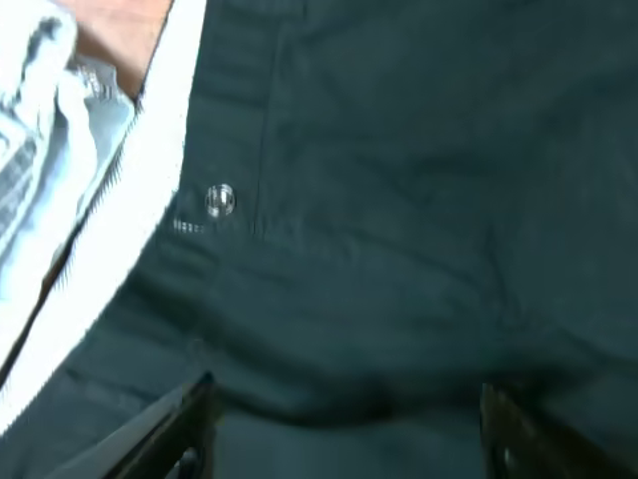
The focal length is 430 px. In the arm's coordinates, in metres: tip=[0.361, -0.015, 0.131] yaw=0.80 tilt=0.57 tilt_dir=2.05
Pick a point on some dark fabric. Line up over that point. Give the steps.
Dark fabric: pixel (485, 200)
Spot straight below the gripper: (299, 323)
Offset right in the picture ≈ 0.111 m
Offset up in the picture ≈ 0.072 m
Picture right, in the arm's axes = (cos(yaw), sin(yaw)) = (cos(0.80), sin(0.80)) = (0.697, 0.717)
Picture up, in the arm's axes = (-sin(yaw), cos(yaw)) = (-0.717, 0.697)
Move = offset right × picture right + offset up × picture up = 0.111 × (0.697, 0.717) + 0.072 × (-0.717, 0.697) = (0.026, 0.130) m
Goal = tip + move = (0.361, -0.015) + (0.026, 0.130) = (0.387, 0.115) m
Distance to move = √(0.026² + 0.130²) = 0.133 m
Lined up before the move (within 0.02 m)? 0.133 ≥ 0.02, so no
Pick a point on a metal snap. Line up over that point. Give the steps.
Metal snap: pixel (221, 201)
Spot straight below the gripper: (299, 323)
Offset right in the picture ≈ -0.043 m
Offset up in the picture ≈ 0.064 m
Picture right, in the arm's axes = (cos(yaw), sin(yaw)) = (cos(0.80), sin(0.80)) = (0.697, 0.717)
Picture up, in the arm's axes = (-sin(yaw), cos(yaw)) = (-0.717, 0.697)
Move = offset right × picture right + offset up × picture up = -0.043 × (0.697, 0.717) + 0.064 × (-0.717, 0.697) = (-0.076, 0.014) m
Goal = tip + move = (0.361, -0.015) + (-0.076, 0.014) = (0.285, -0.001) m
Distance to move = √((-0.076)² + 0.014²) = 0.077 m
Lined up before the move (within 0.02 m)? 0.077 ≥ 0.02, so no
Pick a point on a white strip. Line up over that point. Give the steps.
White strip: pixel (126, 228)
Spot straight below the gripper: (299, 323)
Offset right in the picture ≈ -0.088 m
Offset up in the picture ≈ 0.049 m
Picture right, in the arm's axes = (cos(yaw), sin(yaw)) = (cos(0.80), sin(0.80)) = (0.697, 0.717)
Picture up, in the arm's axes = (-sin(yaw), cos(yaw)) = (-0.717, 0.697)
Move = offset right × picture right + offset up × picture up = -0.088 × (0.697, 0.717) + 0.049 × (-0.717, 0.697) = (-0.096, -0.029) m
Goal = tip + move = (0.361, -0.015) + (-0.096, -0.029) = (0.265, -0.044) m
Distance to move = √((-0.096)² + (-0.029)²) = 0.100 m
Lined up before the move (within 0.02 m)? 0.100 ≥ 0.02, so no
